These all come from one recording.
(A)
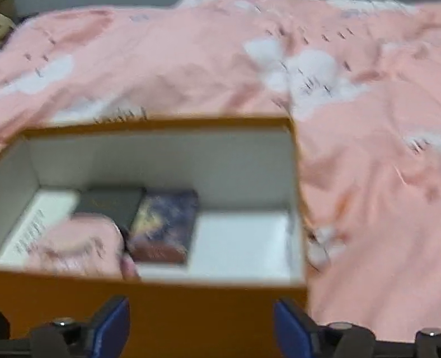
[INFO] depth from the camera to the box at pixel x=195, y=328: 257 mm
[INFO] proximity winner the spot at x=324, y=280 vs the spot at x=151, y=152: the spot at x=324, y=280
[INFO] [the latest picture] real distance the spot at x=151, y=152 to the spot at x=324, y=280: 216 mm
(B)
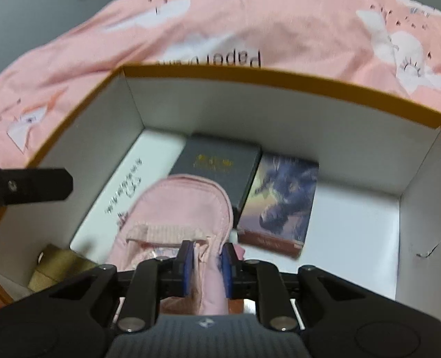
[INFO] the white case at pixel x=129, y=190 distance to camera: 229 mm
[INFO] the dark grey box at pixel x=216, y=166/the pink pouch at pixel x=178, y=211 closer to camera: the pink pouch
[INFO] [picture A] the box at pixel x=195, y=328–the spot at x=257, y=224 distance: 195 mm
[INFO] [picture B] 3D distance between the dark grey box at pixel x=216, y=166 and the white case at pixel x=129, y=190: 82 mm
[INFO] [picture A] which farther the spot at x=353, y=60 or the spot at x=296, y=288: the spot at x=353, y=60
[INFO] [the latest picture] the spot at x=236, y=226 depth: 212 mm
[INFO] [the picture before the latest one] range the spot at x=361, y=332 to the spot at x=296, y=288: 140 mm
